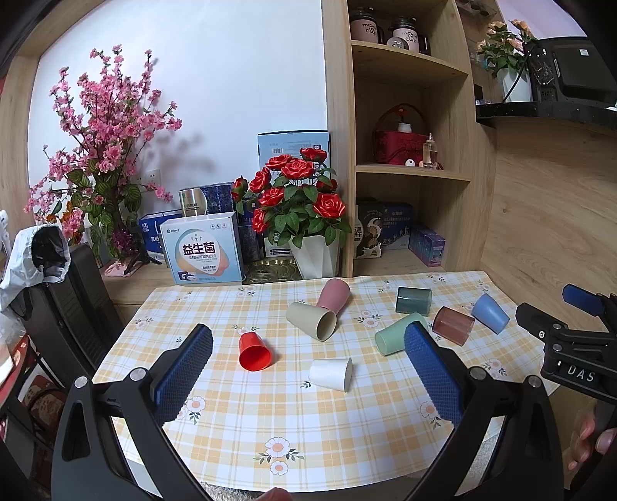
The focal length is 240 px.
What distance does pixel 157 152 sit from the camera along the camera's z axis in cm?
84.9

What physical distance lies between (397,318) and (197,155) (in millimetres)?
971

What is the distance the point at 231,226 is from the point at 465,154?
81.1 cm

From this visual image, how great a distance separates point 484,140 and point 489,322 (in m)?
0.573

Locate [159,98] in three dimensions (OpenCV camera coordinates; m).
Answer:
(-0.667, -0.713, 0.737)

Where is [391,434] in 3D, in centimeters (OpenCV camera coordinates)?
(13.6, 28.6, 28.5)

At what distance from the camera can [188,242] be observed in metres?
0.733

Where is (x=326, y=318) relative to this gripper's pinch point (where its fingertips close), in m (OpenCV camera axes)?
(0.045, 0.105, 0.394)

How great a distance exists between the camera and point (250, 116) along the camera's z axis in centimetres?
82.6

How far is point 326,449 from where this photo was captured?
0.895 ft

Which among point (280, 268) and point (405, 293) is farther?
point (280, 268)

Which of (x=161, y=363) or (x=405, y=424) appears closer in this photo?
(x=161, y=363)

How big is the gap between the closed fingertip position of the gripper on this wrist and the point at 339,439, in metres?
0.303

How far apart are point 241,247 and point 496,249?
0.949 meters

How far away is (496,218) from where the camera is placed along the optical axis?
630 mm

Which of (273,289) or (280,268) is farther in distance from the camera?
(280,268)

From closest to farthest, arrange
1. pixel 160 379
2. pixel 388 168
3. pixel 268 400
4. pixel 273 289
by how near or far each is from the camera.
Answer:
pixel 160 379
pixel 268 400
pixel 388 168
pixel 273 289

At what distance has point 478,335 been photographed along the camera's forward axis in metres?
0.456

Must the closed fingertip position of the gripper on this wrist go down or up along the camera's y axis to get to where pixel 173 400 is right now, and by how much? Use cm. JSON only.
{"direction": "down", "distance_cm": 2.0}

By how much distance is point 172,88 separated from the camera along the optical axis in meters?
0.728

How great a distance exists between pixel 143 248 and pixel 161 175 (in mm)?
349

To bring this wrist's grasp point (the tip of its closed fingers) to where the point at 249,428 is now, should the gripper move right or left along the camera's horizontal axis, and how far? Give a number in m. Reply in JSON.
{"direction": "left", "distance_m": 0.094}

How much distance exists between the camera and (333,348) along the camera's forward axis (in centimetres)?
48.1

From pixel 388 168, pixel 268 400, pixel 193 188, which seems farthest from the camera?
pixel 193 188

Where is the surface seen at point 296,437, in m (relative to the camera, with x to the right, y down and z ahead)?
(-0.016, 0.287, 0.295)

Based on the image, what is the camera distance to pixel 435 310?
1.883 ft

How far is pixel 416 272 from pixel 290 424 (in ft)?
2.284
